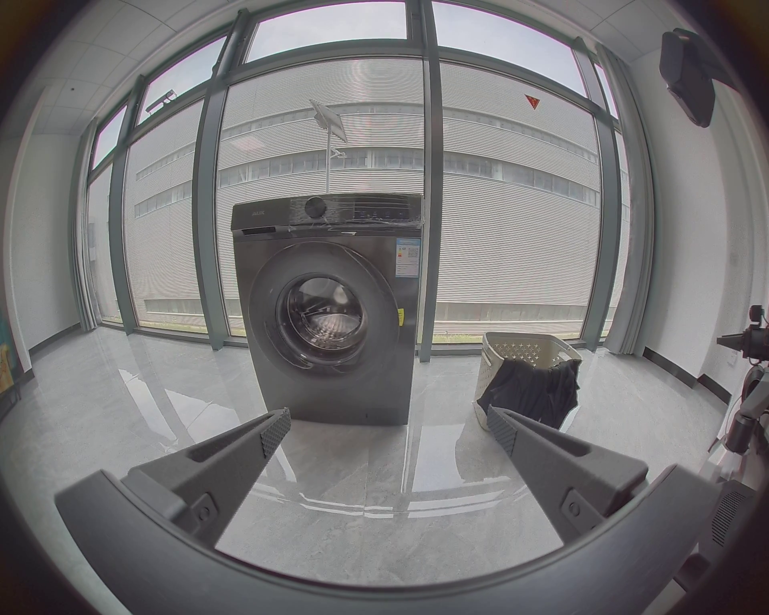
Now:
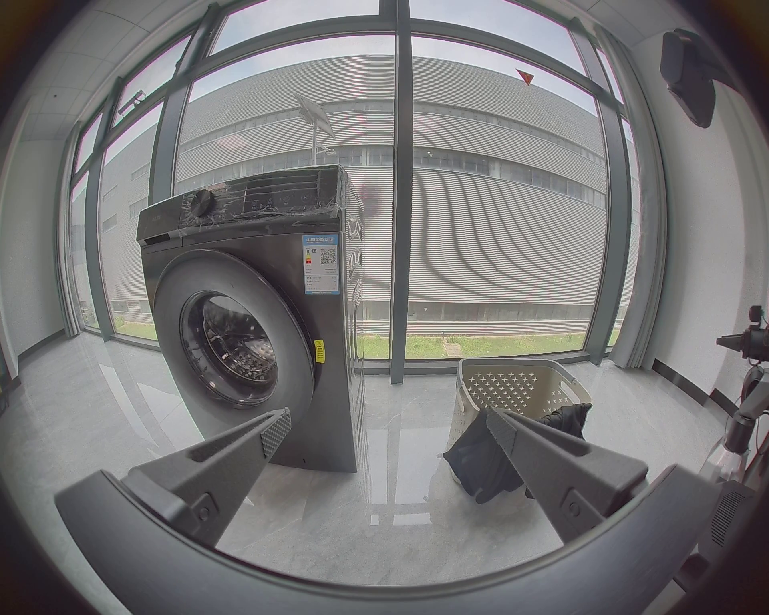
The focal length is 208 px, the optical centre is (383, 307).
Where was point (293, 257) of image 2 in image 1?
[388, 252]
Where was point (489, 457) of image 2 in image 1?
[512, 394]
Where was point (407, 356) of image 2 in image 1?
[434, 340]
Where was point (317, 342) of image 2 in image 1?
[400, 311]
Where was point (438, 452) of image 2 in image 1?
[467, 410]
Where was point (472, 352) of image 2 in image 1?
hidden
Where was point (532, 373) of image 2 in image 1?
[537, 345]
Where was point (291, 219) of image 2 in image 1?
[389, 227]
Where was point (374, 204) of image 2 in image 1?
hidden
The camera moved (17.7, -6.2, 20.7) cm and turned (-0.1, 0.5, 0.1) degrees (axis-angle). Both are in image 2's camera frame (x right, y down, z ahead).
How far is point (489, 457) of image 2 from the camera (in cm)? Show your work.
In image 1: (512, 394)
Lens distortion: too large to triangulate
Estimated depth ≈ 38.3 cm
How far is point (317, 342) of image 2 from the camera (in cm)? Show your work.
In image 1: (400, 311)
Lens distortion: small
Without the rotation = (400, 311) rotated by (0.1, -0.5, -0.1) degrees = (398, 311)
Disparity in x = 398 − 317 = 81 px
Pixels from centre = 398 − 383 = 15 px
Depth = (focal length × move right − pixels from centre × move ahead) / disparity = (208 × 17.7 − 15 × 20.7) / 81 = (3681.6 − 310.5) / 81 = 3371.1 / 81 = 41.6 cm
